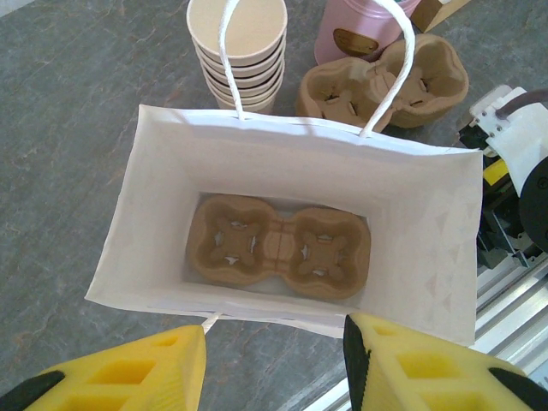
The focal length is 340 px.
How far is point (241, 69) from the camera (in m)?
0.304
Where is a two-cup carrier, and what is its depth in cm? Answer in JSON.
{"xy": [277, 253], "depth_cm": 41.0}
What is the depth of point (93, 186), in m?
0.459
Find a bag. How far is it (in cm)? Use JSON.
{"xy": [145, 222], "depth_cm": 22.8}
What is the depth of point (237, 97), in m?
0.182
